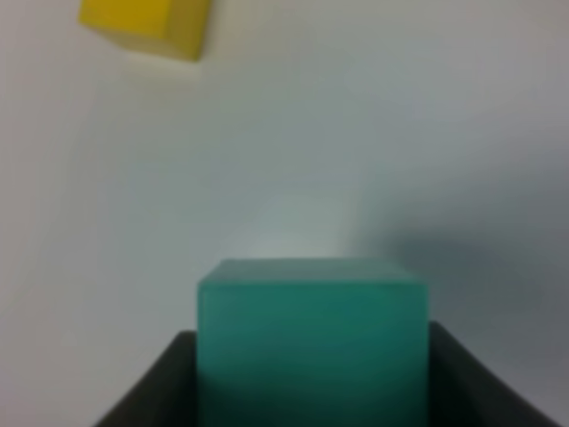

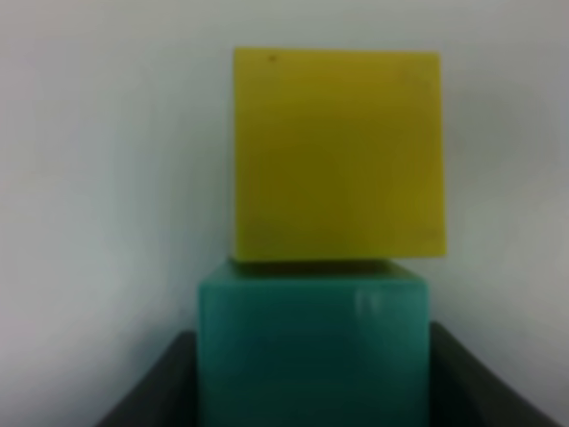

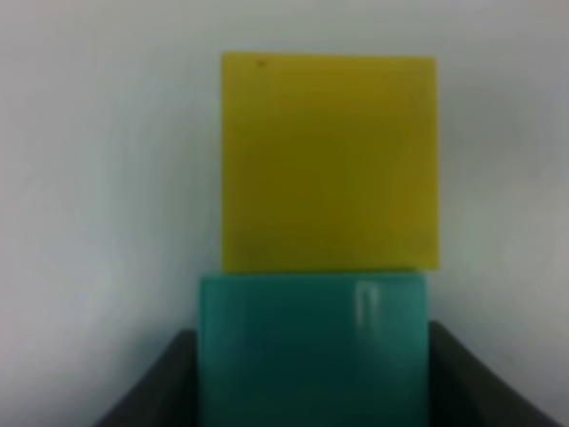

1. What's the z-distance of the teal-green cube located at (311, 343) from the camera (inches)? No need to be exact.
4
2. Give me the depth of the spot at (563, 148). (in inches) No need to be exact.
6
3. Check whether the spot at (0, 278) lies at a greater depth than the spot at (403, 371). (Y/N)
Y.
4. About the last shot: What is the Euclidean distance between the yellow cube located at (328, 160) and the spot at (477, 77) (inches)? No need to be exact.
2
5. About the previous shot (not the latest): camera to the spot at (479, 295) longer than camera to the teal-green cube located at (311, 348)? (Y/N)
Y.
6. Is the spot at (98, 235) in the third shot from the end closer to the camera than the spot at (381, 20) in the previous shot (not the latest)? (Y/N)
N.
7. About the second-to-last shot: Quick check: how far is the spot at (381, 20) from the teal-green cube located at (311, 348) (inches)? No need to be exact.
3
